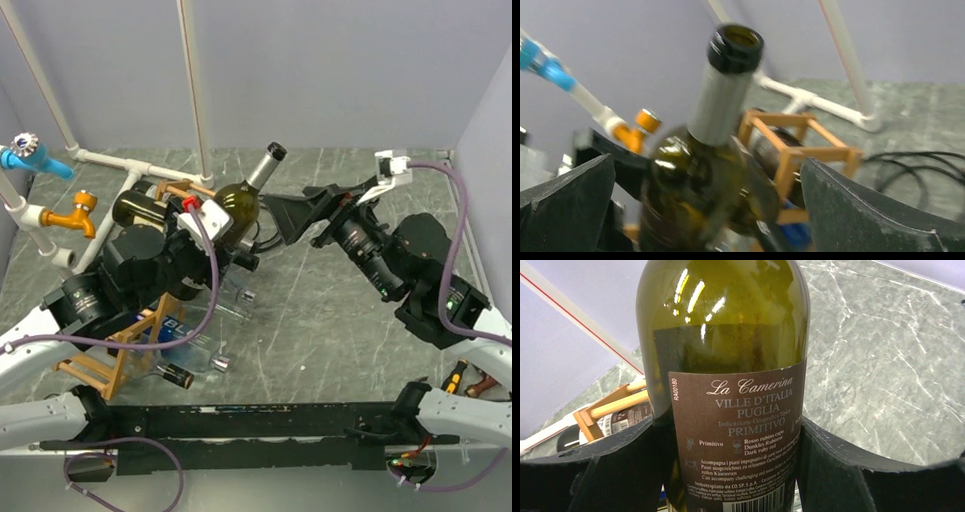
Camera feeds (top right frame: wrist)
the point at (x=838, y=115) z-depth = 72.1 centimeters
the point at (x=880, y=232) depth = 7.8 centimeters
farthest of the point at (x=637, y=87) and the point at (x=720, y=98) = the point at (x=637, y=87)
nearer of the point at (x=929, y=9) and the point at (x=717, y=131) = the point at (x=717, y=131)
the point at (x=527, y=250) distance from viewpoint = 8.0 centimeters
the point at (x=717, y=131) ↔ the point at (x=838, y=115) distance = 57.7 centimeters
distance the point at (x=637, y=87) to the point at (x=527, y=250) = 76.1 centimeters
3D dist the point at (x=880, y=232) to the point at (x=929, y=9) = 62.2 centimeters
